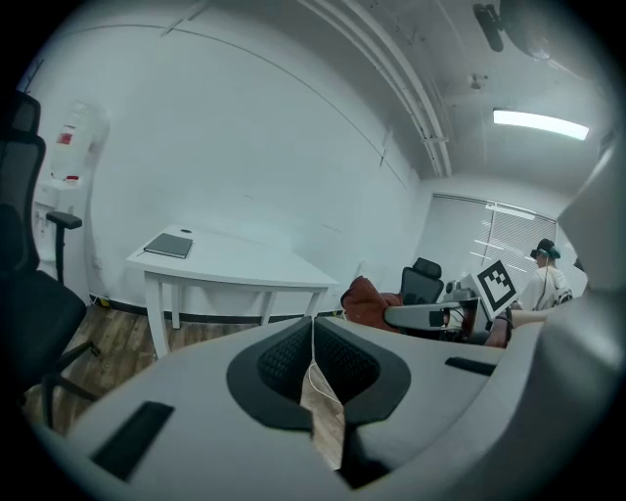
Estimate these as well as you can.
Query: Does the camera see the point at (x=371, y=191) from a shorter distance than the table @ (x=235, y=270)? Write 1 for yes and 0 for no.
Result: 0
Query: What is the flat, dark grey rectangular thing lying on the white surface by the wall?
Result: It looks like a closed notebook or a closed laptop.
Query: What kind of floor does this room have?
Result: Wood-look plank flooring
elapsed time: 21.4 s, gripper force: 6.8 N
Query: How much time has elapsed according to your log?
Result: 21.4 s
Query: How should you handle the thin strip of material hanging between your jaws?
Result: Gently, without tugging or tearing it
